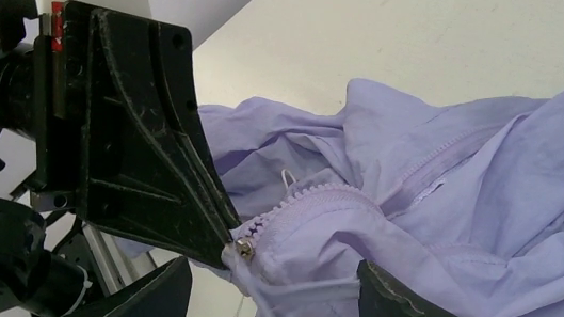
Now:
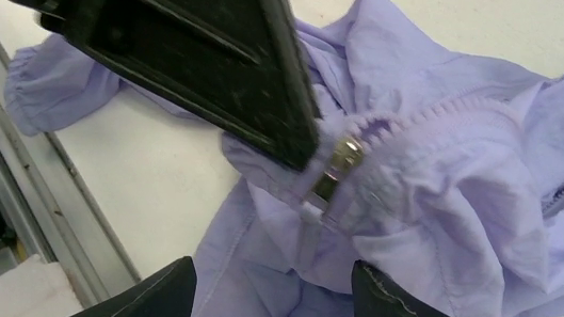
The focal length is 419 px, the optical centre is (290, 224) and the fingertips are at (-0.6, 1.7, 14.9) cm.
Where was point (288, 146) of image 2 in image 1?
[211, 255]
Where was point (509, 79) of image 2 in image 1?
[504, 115]
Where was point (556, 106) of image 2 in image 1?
[535, 135]
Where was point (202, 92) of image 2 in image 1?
[159, 230]
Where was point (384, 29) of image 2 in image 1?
[366, 108]
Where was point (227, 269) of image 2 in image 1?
out of view
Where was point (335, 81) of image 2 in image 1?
[338, 162]
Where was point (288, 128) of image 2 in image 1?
[208, 242]
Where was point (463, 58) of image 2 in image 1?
[449, 110]
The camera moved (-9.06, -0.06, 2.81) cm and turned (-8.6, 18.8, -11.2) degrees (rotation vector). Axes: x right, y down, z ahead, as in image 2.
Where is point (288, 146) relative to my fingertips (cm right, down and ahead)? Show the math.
Same point in image 1: (211, 255)
Lens distortion: small
Corrected for the turn = (211, 255) rotated by (8.6, -18.8, 11.2) degrees = (55, 159)
Shift in x = 55 − 288 = -233 px
Pixels from centre = 55 − 290 = -235 px
Depth = (focal length × move right − pixels from centre × move ahead) / shift = (419 × (-9.06) − (-235) × 2.81) / (-233) = (-3796.14 − (-660.35)) / (-233) = -3135.79 / (-233) = 13.5 cm
Right of the camera = (x − centre x) × depth / focal length = (288 − 290) × 13.5 / 419 = -0.1 cm
Down from the camera = (y − centre y) × depth / focal length = (146 − 224) × 13.5 / 419 = -2.5 cm
Offset = (right, down, depth) − fingertips = (-0.1, -2.5, 13.5) − (-0.6, 1.7, 14.9) = (0.5, -4.2, -1.4) cm
Would the fingertips close on that exact spot? no
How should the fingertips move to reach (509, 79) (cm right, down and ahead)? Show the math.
Same point in image 1: (504, 115)
Lens distortion: small
Corrected for the turn = (504, 115) rotated by (8.6, -18.8, 11.2) degrees = (378, 90)
Shift in x = 378 − 509 = -131 px
Pixels from centre = 378 − 290 = 88 px
Depth = (focal length × move right − pixels from centre × move ahead) / shift = (419 × (-9.06) − 88 × 2.81) / (-131) = (-3796.14 − 247.28) / (-131) = -4043.42 / (-131) = 30.9 cm
Right of the camera ≈ 16.3 cm
Down from the camera ≈ -10.8 cm
Offset = (right, down, depth) − fingertips = (16.3, -10.8, 30.9) − (-0.6, 1.7, 14.9) = (16.9, -12.5, 16.0) cm
Would the fingertips close on that exact spot? no
